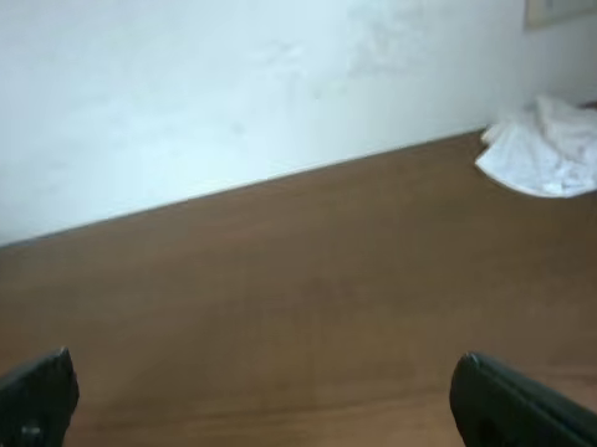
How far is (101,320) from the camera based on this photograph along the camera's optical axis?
471 millimetres

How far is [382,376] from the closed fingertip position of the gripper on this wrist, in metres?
0.272

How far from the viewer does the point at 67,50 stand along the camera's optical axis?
522 millimetres

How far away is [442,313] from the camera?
14.82 inches

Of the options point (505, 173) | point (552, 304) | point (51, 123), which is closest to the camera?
point (552, 304)

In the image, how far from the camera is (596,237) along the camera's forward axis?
1.342 feet

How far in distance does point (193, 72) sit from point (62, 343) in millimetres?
392

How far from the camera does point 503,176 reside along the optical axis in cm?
51.6

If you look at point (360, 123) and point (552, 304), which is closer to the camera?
point (552, 304)

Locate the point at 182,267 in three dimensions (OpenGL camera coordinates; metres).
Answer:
(-0.153, -0.058, -0.519)

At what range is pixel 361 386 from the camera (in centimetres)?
33.6

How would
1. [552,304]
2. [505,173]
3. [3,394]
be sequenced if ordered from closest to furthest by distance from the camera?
1. [3,394]
2. [552,304]
3. [505,173]

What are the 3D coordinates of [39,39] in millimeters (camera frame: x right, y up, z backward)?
(-350, 250, -511)

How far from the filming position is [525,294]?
1.225 ft

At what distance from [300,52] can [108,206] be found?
40.7 centimetres

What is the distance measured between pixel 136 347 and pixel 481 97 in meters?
0.573

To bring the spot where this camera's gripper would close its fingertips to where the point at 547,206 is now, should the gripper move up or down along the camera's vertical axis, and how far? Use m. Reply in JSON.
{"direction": "up", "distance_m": 0.053}

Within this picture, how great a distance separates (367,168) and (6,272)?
0.597m

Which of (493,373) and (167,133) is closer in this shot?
(493,373)

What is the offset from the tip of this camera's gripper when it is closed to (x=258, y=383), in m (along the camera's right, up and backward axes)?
(-0.028, -0.108, -0.264)

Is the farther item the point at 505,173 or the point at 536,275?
the point at 505,173

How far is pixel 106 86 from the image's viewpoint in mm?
555

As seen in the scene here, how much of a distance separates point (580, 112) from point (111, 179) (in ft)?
2.227

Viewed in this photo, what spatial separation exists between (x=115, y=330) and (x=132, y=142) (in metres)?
0.300

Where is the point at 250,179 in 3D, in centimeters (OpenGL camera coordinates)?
(-8.0, 7.3, -66.1)

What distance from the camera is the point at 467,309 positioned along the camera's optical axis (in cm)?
37.4

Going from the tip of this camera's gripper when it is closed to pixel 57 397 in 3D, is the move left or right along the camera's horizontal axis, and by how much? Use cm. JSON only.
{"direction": "left", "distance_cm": 4.3}
